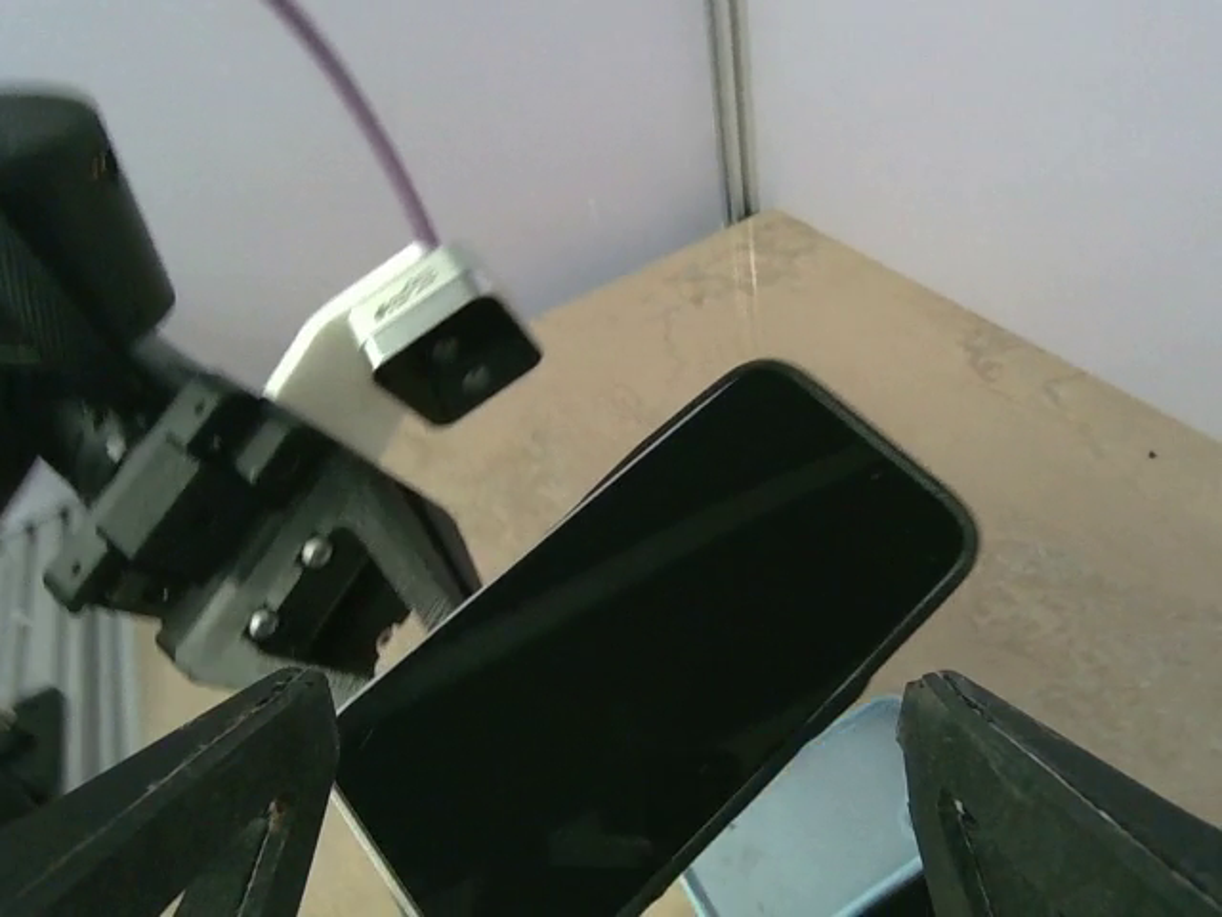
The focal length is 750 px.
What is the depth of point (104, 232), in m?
0.198
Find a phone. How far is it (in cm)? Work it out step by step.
Position in the image: (575, 734)
Edge pixels: (539, 543), (759, 792)
Span in the image = sqrt((759 - 539)^2 + (792 - 543)^2) = 332 px
True span ≈ 7.2 cm
Distance from the camera = focal length * true span / span in the image = 750 * 7.2 / 332 = 16.3 cm
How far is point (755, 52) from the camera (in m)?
0.712
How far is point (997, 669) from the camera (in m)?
0.410
